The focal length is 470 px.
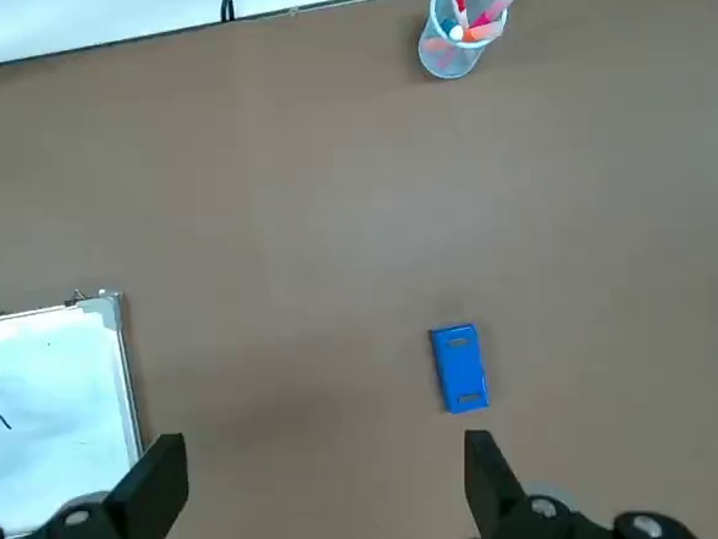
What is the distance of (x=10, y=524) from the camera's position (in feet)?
2.015

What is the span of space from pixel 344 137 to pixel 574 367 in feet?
1.433

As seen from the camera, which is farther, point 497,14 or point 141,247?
point 141,247

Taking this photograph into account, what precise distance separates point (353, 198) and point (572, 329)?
34.3 centimetres

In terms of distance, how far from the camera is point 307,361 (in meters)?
0.629

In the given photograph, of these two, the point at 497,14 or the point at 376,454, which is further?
the point at 376,454

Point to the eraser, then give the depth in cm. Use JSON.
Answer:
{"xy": [458, 366], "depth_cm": 60.2}

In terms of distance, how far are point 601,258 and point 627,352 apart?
0.132m

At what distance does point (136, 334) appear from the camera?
0.624 meters

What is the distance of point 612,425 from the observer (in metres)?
0.638

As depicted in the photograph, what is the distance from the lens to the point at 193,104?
626mm

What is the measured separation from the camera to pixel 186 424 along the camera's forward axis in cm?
62.6

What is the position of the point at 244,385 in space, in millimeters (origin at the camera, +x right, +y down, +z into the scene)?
(-152, 154, 627)

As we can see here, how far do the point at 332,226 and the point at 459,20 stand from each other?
11.60 inches

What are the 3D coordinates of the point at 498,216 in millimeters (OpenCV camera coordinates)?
(187, -70, 635)

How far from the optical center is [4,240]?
0.620 m

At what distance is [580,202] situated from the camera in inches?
25.11
